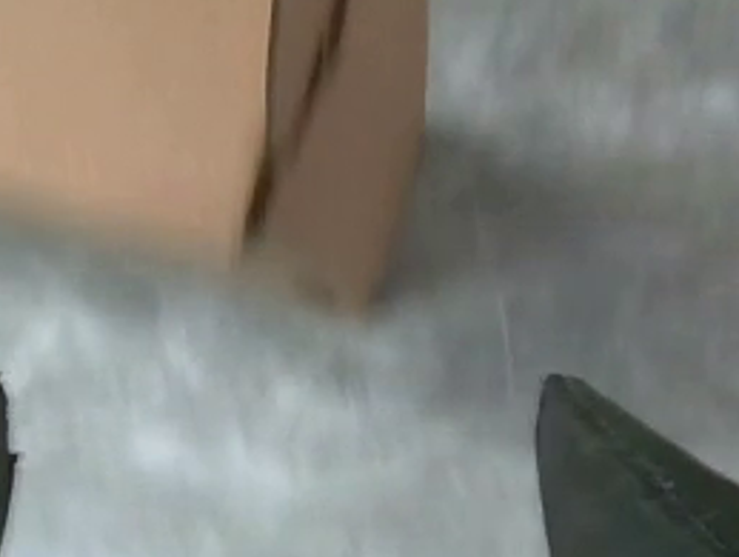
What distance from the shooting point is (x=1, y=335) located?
32.3 centimetres

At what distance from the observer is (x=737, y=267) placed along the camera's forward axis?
0.314 meters

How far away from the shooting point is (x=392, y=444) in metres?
0.313

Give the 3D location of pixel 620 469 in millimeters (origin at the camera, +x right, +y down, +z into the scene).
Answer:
(24, 19, 112)

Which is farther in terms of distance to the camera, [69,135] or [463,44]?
[463,44]

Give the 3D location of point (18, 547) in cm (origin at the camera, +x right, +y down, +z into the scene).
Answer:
(-10.0, 7.6, 31.5)

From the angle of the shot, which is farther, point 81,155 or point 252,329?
point 252,329

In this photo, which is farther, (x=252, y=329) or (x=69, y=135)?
(x=252, y=329)

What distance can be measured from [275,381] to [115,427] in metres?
0.048

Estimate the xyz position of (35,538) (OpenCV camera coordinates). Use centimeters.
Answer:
(-9.5, 7.4, 31.5)

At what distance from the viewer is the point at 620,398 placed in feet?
1.022

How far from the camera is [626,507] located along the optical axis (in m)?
0.110

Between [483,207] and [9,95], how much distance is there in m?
0.196

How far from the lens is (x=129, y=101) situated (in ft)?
0.462

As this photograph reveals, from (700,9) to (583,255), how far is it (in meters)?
0.079

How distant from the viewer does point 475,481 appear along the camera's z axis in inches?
12.24

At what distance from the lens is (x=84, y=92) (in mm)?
141

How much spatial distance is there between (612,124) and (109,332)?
15.5 centimetres

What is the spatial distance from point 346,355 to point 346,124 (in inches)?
5.57

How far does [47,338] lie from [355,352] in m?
0.090

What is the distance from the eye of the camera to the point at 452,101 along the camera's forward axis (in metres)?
0.325
